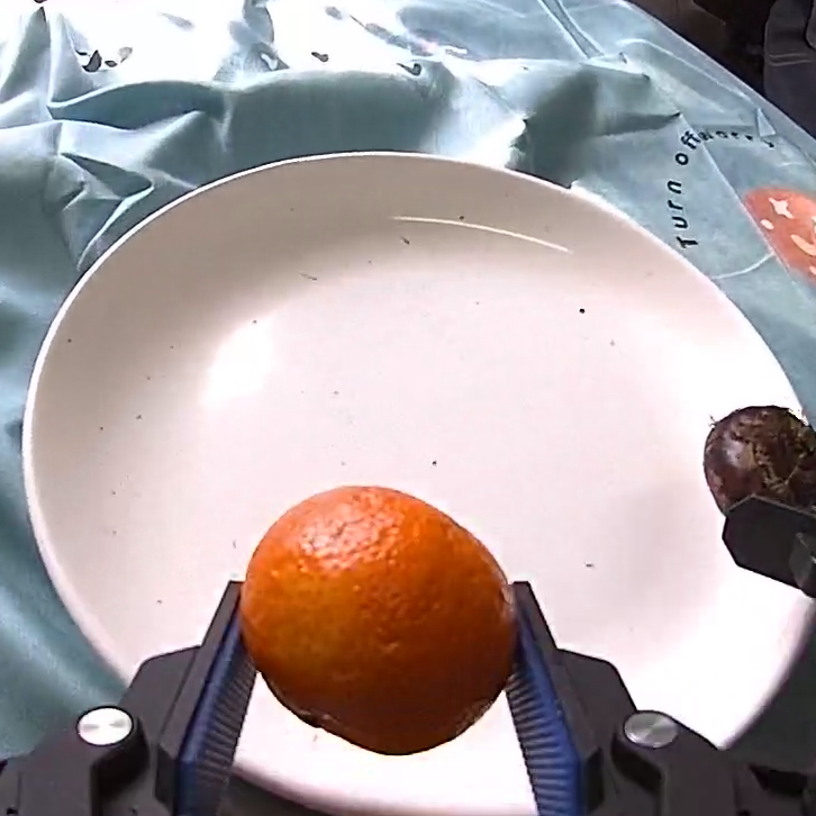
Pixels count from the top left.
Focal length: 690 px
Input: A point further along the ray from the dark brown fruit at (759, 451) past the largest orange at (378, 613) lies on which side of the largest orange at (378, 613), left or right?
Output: Left.
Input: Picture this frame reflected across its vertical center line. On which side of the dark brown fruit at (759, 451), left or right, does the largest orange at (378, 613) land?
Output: Right.
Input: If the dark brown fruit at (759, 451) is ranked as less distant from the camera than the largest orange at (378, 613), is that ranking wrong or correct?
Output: Wrong.
